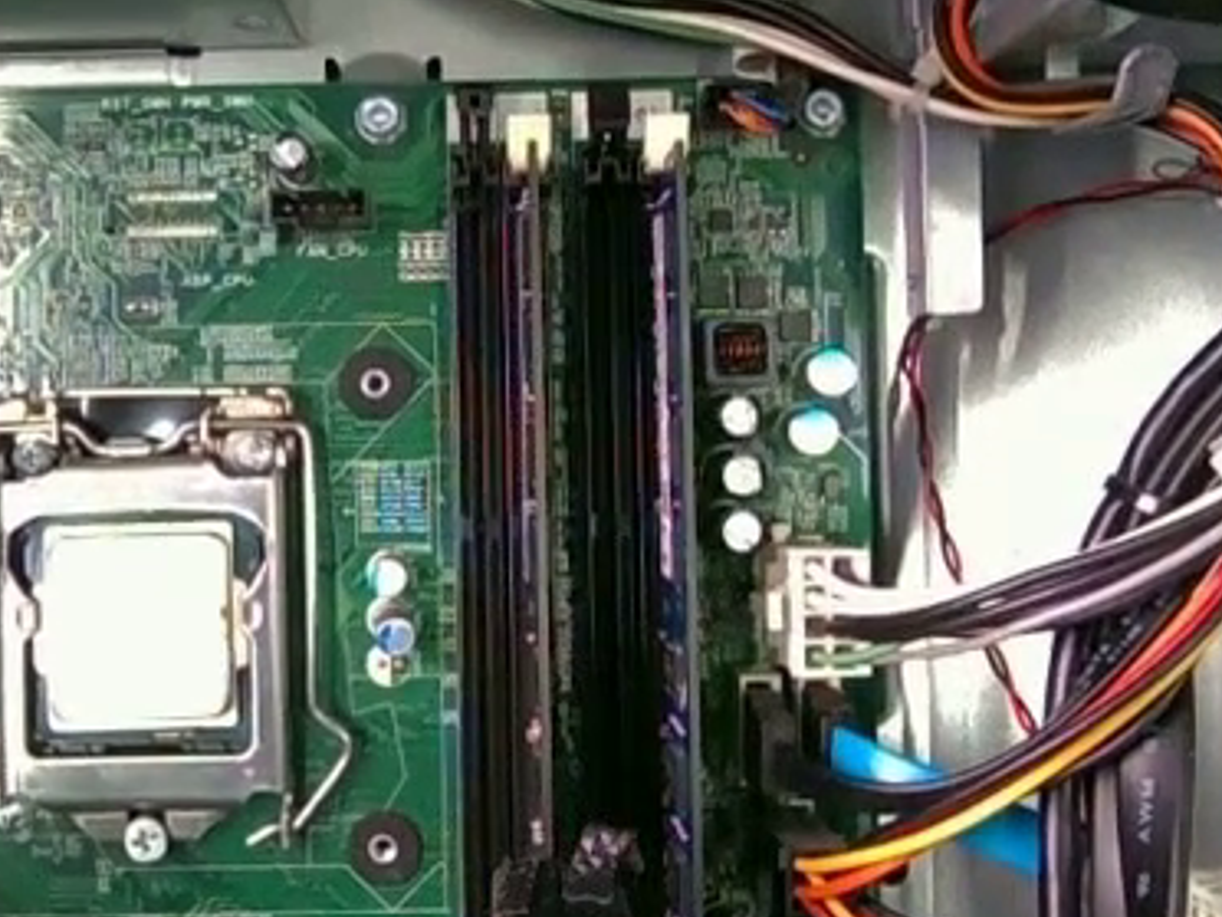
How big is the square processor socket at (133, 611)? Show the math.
Actual span ≈ 3.4 cm
Opposite edges: (133, 520), (133, 731)
Span in the image = 731 - 520 = 211 px
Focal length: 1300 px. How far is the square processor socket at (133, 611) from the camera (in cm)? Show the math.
Distance = focal length × actual span / span in the image = 1300 × 3.4 / 211 = 20.9 cm
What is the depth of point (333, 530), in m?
0.213
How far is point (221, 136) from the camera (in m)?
0.215
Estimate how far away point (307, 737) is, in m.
0.211
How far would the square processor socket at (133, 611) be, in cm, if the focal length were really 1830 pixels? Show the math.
Distance = focal length × actual span / span in the image = 1830 × 3.4 / 211 = 29.5 cm
